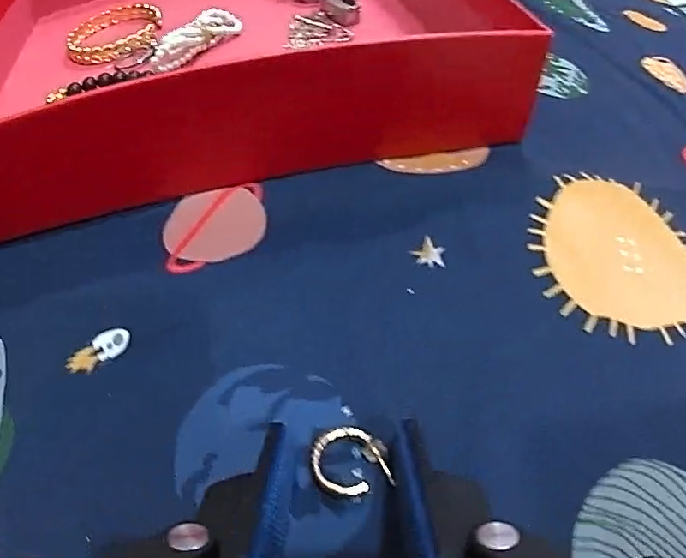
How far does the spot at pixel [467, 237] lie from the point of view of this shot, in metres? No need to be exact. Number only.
0.17
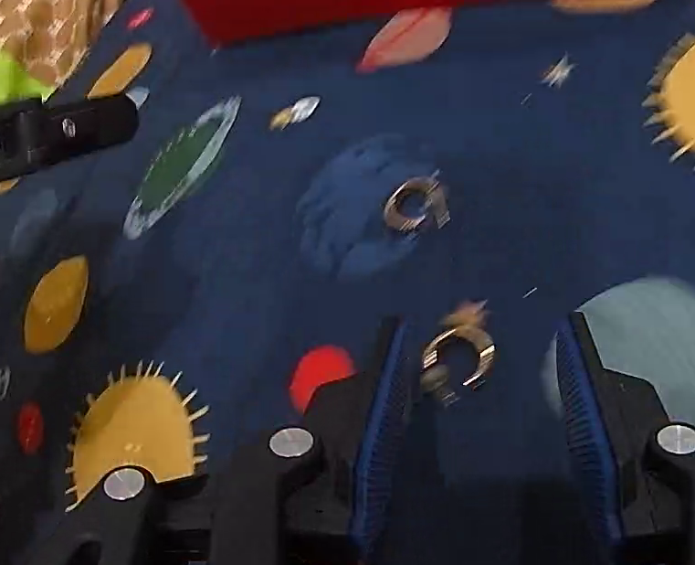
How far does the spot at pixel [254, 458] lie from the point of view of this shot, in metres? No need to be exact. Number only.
0.08
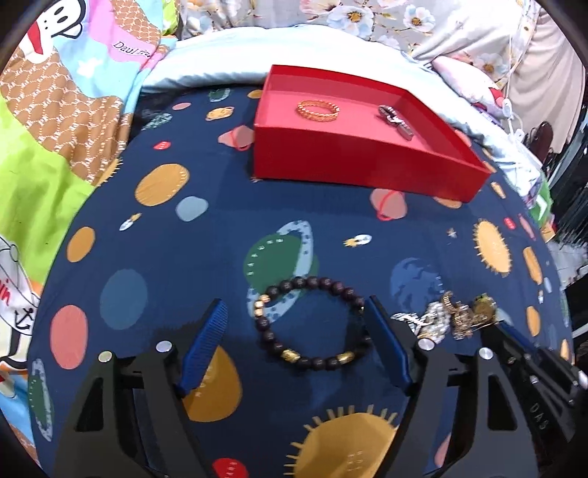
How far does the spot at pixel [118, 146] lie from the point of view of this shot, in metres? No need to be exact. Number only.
0.24
